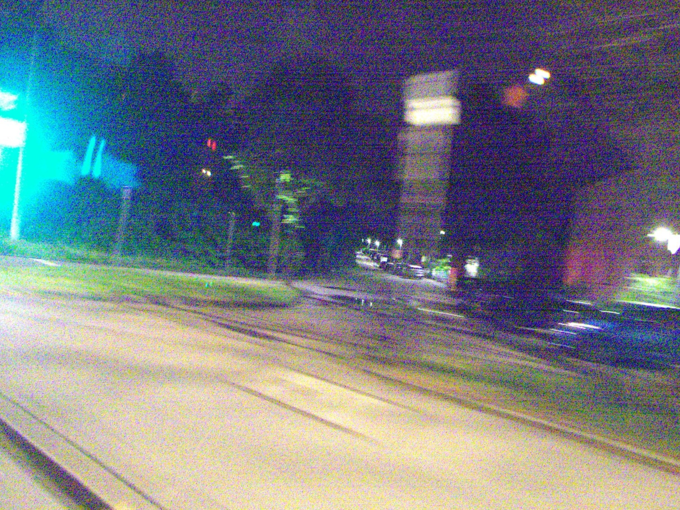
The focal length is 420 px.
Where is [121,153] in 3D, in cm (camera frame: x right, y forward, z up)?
(-1498, 3007, 670)

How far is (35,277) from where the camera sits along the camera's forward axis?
10.4 meters

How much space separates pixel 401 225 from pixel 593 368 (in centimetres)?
2323

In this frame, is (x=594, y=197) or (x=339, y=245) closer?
(x=594, y=197)

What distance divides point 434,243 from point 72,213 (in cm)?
2518

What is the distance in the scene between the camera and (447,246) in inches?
1150

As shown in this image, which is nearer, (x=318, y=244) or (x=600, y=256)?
(x=600, y=256)

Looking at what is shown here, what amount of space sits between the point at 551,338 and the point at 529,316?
273 cm

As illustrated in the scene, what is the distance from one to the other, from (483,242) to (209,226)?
61.1 feet

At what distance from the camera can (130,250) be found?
86.2ft

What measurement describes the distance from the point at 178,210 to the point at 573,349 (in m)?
24.7

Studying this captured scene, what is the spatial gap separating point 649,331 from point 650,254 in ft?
45.1

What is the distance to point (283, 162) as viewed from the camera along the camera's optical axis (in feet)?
49.9

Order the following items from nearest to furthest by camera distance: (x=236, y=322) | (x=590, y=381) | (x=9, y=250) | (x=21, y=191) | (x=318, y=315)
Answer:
1. (x=590, y=381)
2. (x=236, y=322)
3. (x=318, y=315)
4. (x=9, y=250)
5. (x=21, y=191)

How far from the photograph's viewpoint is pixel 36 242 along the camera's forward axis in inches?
959

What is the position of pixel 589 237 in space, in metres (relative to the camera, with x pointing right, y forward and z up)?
(15.97, 25.95, 1.06)

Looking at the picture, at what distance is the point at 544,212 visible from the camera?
30.2 metres

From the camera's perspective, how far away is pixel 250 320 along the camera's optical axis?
903cm

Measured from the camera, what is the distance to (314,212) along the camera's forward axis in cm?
4834

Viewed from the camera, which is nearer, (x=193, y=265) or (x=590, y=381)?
(x=590, y=381)

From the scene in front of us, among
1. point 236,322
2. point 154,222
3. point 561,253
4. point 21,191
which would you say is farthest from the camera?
point 561,253

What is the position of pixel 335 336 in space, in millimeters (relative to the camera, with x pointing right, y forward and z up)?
(-84, 8447, -1593)

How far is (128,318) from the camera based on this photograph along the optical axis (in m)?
7.26
